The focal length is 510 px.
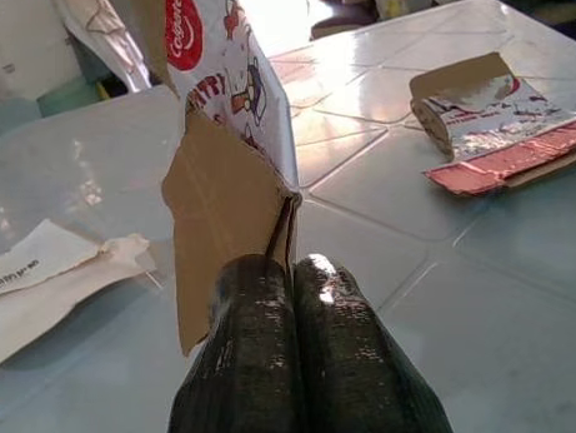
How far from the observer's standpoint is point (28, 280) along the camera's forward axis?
1.062ft

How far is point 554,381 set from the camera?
0.588 ft

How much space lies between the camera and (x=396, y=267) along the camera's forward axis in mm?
252

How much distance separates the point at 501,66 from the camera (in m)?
0.405

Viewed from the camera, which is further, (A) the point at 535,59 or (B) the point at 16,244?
(A) the point at 535,59

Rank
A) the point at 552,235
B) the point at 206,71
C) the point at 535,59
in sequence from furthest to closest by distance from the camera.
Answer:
the point at 535,59 → the point at 552,235 → the point at 206,71

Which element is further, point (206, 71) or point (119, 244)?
point (119, 244)

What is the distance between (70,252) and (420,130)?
0.272 m

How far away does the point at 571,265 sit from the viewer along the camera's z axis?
226 millimetres

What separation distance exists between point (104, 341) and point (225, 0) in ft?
0.630

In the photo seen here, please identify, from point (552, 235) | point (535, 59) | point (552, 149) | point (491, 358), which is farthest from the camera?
point (535, 59)

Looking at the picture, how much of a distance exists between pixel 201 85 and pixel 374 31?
0.613 metres

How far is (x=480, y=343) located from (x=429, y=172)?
5.52 inches

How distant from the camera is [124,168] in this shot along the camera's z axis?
0.493m

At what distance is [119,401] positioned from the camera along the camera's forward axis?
0.217 m

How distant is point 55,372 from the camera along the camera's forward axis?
243 mm

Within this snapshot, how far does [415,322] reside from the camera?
216 mm

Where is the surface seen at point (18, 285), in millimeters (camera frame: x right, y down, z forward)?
(-182, 46, 319)

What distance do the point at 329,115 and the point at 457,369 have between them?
319 mm

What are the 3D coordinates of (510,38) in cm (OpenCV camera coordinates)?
(22.5, -18.1, 53.4)

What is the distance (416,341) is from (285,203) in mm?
121

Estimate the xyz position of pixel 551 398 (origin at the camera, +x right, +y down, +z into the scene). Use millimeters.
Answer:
(89, 62, 174)

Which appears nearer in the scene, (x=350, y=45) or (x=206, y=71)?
(x=206, y=71)
